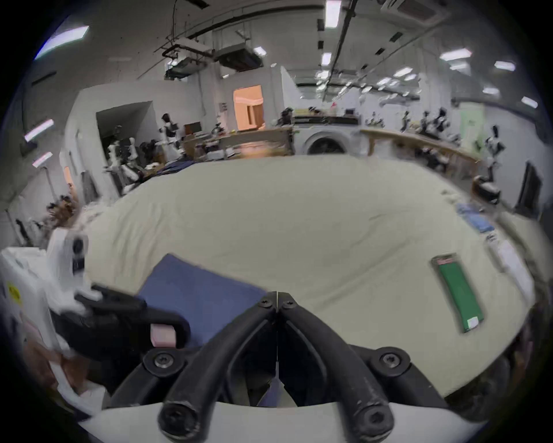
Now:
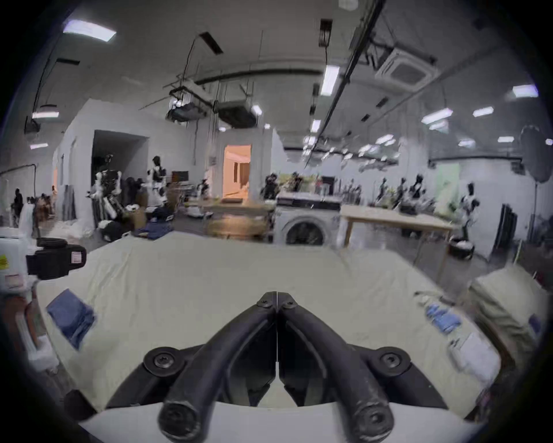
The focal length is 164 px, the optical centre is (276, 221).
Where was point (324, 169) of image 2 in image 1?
[343, 103]
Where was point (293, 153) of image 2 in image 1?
[307, 89]
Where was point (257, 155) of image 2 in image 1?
[268, 94]
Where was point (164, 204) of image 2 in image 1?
[182, 156]
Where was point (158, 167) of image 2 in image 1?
[169, 123]
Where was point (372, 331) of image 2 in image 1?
[401, 210]
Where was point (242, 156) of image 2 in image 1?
[253, 99]
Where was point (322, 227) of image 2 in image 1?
[342, 143]
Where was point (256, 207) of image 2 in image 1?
[273, 129]
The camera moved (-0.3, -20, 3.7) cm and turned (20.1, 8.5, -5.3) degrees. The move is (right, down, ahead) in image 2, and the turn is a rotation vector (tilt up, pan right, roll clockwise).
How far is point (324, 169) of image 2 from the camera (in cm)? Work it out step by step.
In image 1: (343, 103)
Lens distortion: too large to triangulate
Depth by eye ≈ 722.0 cm
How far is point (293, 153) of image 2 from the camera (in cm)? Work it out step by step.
In image 1: (307, 89)
Lens distortion: too large to triangulate
Depth by eye ≈ 724.0 cm
